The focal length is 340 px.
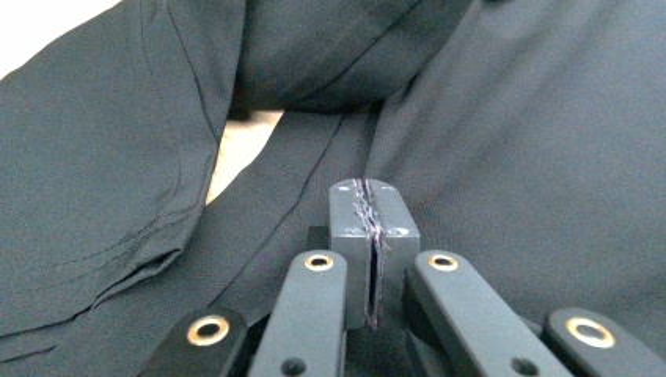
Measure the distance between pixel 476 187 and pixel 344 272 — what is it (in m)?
0.113

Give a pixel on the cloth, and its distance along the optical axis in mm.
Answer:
[511,157], 165 mm

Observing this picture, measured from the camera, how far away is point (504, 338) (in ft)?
0.168

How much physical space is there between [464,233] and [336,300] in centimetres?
10.6

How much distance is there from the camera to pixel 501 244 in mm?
147

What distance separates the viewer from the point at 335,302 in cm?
6.1

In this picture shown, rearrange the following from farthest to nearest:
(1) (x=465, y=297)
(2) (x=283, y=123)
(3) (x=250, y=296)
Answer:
(2) (x=283, y=123)
(3) (x=250, y=296)
(1) (x=465, y=297)

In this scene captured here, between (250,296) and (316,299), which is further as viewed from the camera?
(250,296)

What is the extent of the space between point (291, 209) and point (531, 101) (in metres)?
0.137

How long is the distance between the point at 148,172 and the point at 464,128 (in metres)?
0.160

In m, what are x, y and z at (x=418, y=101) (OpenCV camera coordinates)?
(0.045, -0.045, 0.178)

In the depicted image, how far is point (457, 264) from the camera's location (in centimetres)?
7.1

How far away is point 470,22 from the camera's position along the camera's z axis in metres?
0.200

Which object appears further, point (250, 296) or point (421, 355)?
point (250, 296)

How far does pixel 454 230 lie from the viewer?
0.152 m

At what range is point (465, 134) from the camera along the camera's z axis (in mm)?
171

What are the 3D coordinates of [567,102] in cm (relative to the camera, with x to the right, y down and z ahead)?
(12.3, -4.5, 17.8)

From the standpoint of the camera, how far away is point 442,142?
170 millimetres
